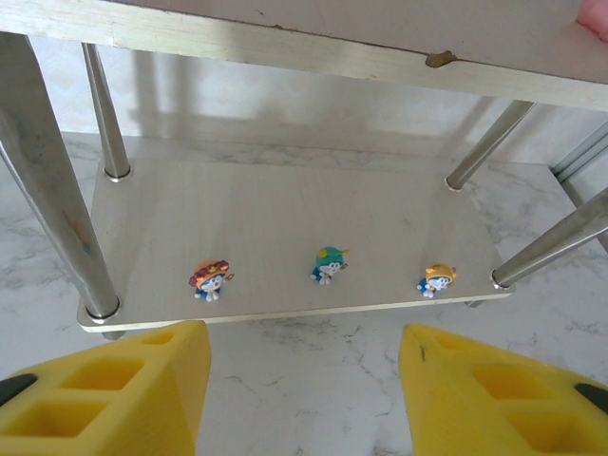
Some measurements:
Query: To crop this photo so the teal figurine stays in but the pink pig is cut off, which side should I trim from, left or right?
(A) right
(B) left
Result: A
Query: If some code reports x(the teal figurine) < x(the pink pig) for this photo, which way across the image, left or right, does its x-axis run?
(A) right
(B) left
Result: A
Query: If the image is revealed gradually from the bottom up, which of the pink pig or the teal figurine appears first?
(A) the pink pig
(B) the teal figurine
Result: B
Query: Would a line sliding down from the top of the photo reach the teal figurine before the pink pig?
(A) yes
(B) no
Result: B
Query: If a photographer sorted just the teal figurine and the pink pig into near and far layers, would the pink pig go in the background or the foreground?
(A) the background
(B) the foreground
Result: B
